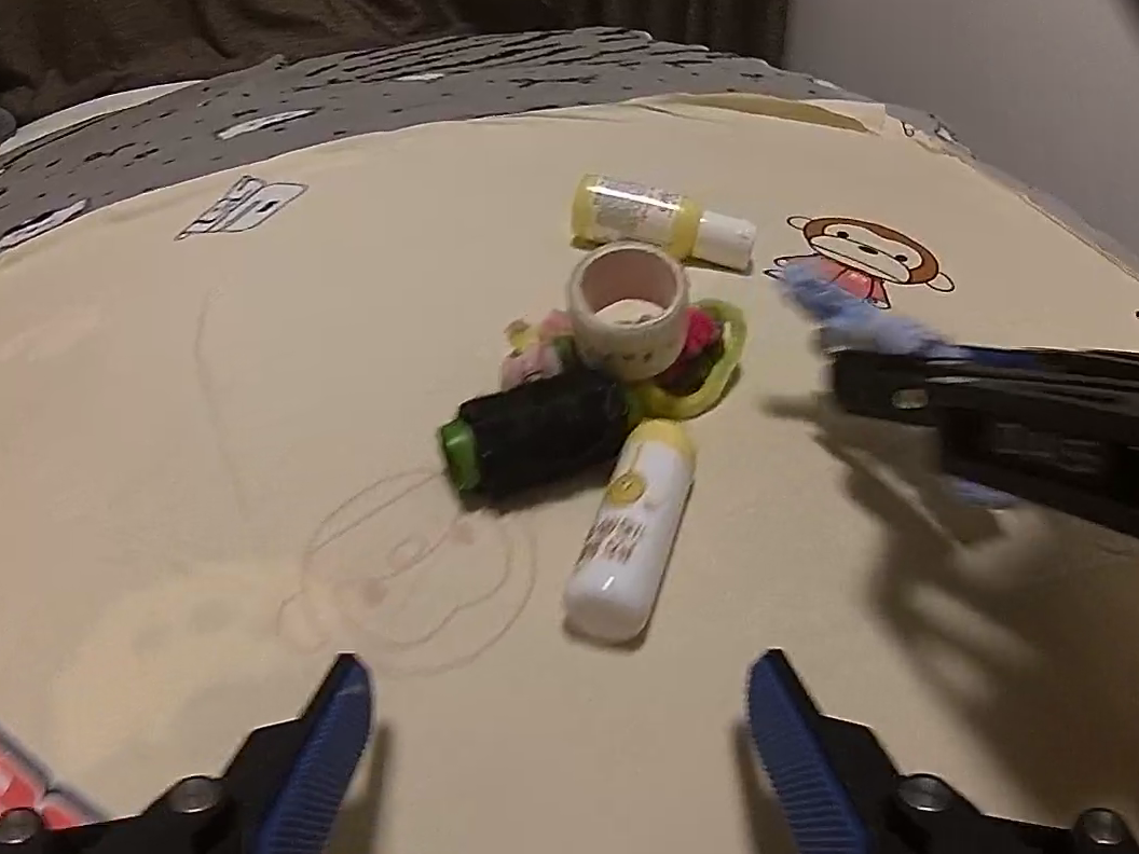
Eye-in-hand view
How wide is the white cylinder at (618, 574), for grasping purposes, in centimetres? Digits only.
1.9

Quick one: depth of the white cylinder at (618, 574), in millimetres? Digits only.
143

